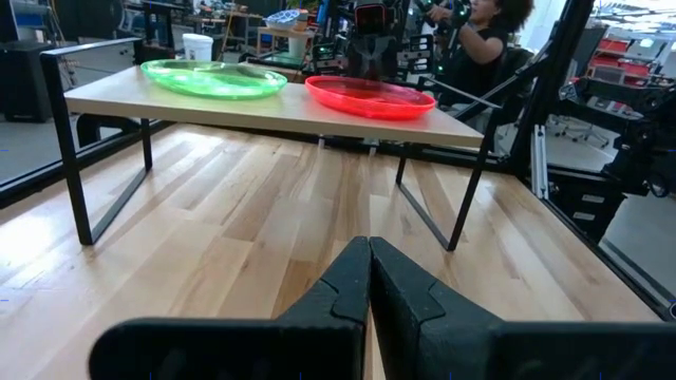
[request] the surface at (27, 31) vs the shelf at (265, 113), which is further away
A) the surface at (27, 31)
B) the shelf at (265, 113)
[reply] A
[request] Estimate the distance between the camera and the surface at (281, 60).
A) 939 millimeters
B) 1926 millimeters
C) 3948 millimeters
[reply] B
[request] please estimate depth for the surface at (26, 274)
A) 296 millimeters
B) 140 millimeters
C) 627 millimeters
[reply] A
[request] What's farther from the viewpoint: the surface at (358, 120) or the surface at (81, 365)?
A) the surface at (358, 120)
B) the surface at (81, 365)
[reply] A
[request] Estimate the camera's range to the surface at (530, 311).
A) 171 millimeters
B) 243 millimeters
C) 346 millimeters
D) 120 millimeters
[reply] C
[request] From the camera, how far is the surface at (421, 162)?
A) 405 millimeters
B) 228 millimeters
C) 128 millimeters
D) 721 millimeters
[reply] D
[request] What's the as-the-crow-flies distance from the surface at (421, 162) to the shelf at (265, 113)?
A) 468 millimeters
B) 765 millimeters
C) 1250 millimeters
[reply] A
